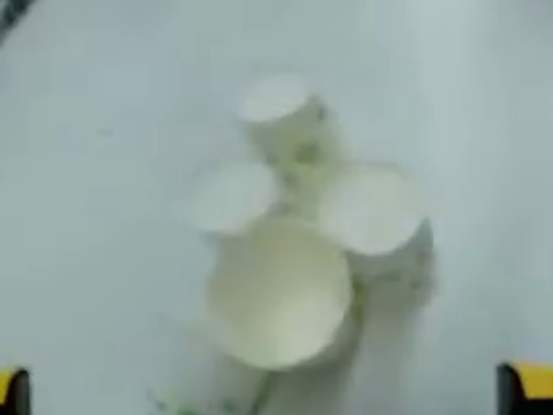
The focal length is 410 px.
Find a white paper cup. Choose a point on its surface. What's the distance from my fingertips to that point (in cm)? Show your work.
Where the fingertips would meet: at (243, 355), depth ~ 12.4 cm
White paper cup: at (372, 215), depth ~ 19.5 cm
Ahead = object depth - fingertip depth = 19.5 - 12.4 = 7.1 cm
Right of the fingertips ~ 6.2 cm
Down from the fingertips ~ -4.1 cm
Total distance = sqrt(ahead**2 + right**2 + down**2) = sqrt(7.1**2 + 6.2**2 + (-4.1)**2) = 10.3 cm
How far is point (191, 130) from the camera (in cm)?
39.2
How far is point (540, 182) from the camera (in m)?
0.242
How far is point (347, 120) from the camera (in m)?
0.330
